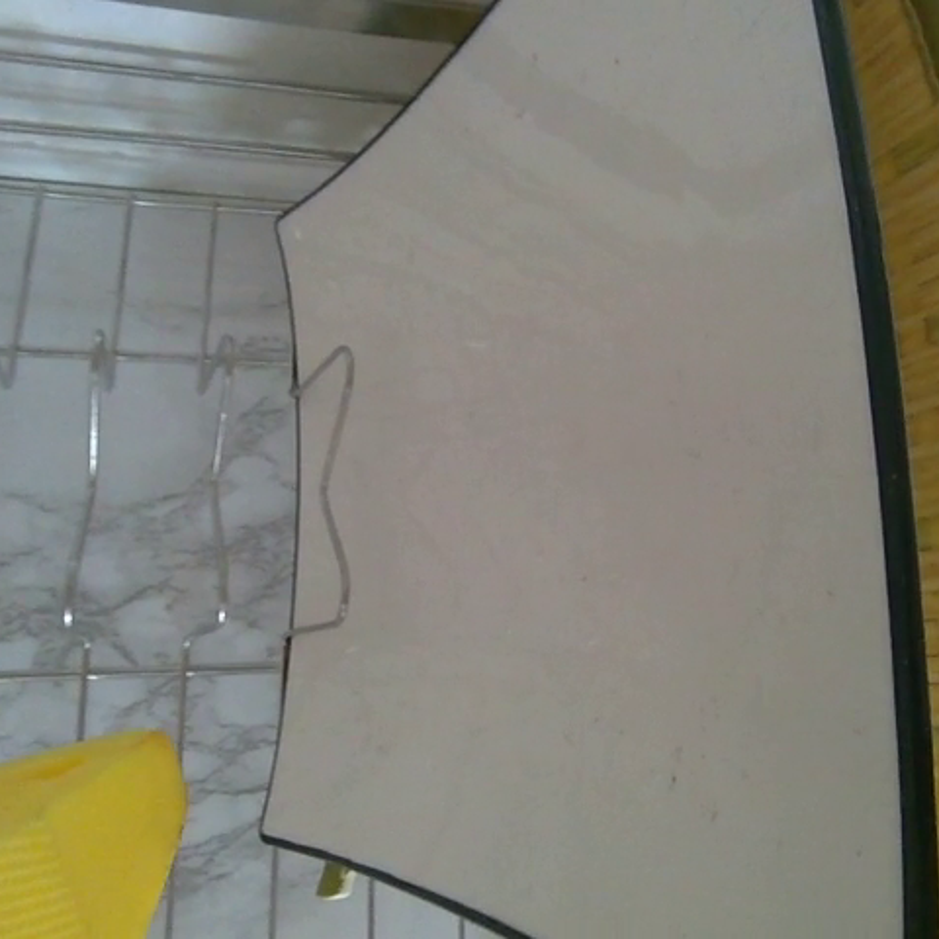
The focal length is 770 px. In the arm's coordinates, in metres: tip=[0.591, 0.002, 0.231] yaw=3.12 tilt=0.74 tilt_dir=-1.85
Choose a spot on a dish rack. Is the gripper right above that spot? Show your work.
Dish rack: at (124, 147)
Spot straight below the gripper: (483, 739)
Error right in the picture ≈ -0.124 m
Error up in the picture ≈ 0.196 m
Picture right, in the arm's axes = (cos(yaw), sin(yaw)) = (cos(3.12), sin(3.12)) = (-1.000, 0.022)
Picture up, in the arm's axes = (-sin(yaw), cos(yaw)) = (-0.022, -1.000)
Move = error right * picture right + error up * picture up = -0.124 * (-1.000, 0.022) + 0.196 * (-0.022, -1.000) = (0.120, -0.199) m
New position = tip + move = (0.591, 0.002) + (0.120, -0.199) = (0.711, -0.197) m
Length of the move = sqrt(0.120^2 + (-0.199)^2) = 0.232 m
Lined up (within 0.02 m)? 0.232 >= 0.02, so no
